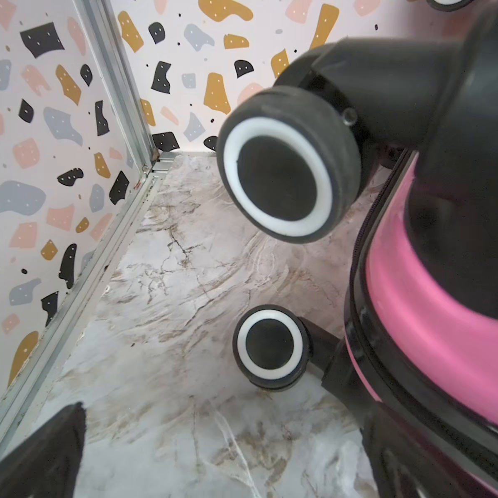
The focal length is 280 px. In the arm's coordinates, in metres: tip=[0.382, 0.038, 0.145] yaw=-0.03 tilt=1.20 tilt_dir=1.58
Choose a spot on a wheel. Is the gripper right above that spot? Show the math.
Wheel: pixel (269, 338)
Spot straight below the gripper: (245, 469)
Offset right in the image ≈ 0.023 m
Offset up in the image ≈ 0.069 m
Image right, in the arm's axes = (cos(yaw), sin(yaw)) = (cos(-0.03), sin(-0.03)) = (1.000, -0.030)
Image up, in the arm's axes = (-sin(yaw), cos(yaw)) = (0.030, 1.000)
Move = offset right × image right + offset up × image up = 0.023 × (1.000, -0.030) + 0.069 × (0.030, 1.000) = (0.025, 0.068) m
Target = tip + move = (0.382, 0.038) + (0.025, 0.068) = (0.407, 0.106) m
Distance to move = √(0.025² + 0.068²) = 0.072 m
Lined up (within 0.02 m)? 0.072 ≥ 0.02, so no
